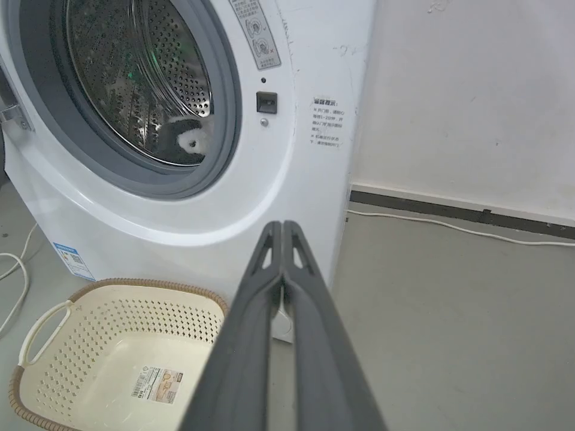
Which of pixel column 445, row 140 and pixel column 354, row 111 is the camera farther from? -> Pixel column 445, row 140.
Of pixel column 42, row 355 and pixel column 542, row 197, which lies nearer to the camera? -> Pixel column 42, row 355.
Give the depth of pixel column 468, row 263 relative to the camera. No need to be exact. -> 0.77 m.
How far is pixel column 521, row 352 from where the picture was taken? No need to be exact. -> 0.59 m.
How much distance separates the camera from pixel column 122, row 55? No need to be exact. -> 0.49 m.
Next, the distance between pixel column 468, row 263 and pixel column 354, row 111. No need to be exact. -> 0.67 m.
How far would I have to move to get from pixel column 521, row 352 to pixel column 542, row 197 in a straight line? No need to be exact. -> 0.44 m.
